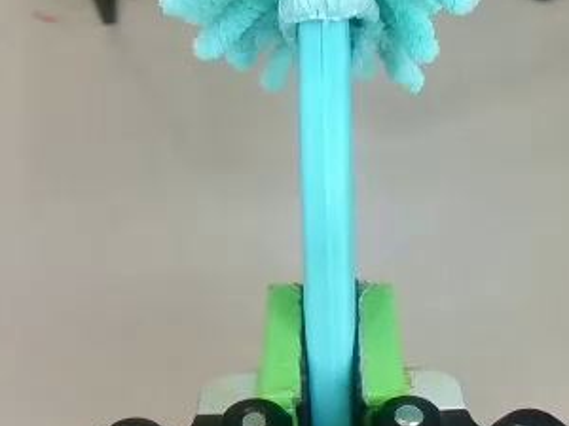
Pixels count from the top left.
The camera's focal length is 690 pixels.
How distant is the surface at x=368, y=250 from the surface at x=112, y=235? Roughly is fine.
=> around 22 cm
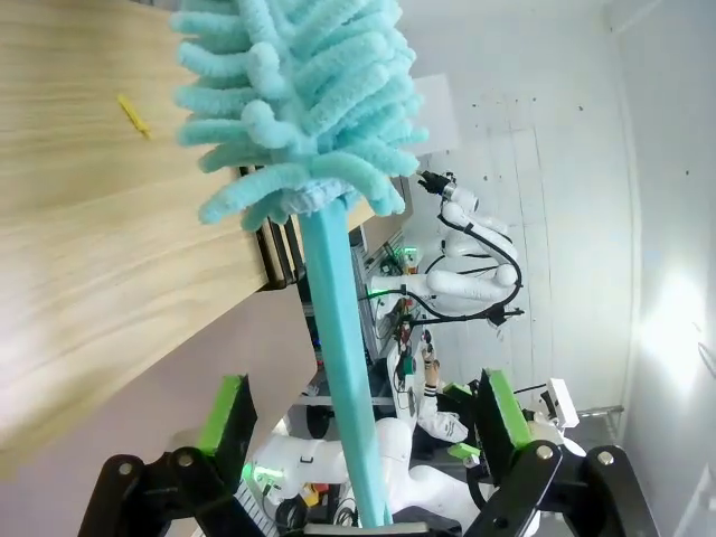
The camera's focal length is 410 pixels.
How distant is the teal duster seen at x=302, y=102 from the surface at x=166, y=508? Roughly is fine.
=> around 12 cm
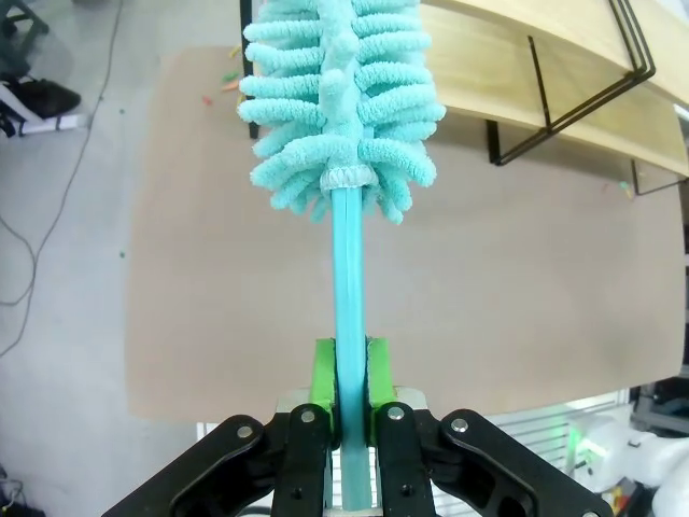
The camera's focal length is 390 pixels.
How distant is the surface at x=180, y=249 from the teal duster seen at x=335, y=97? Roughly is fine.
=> around 49 cm
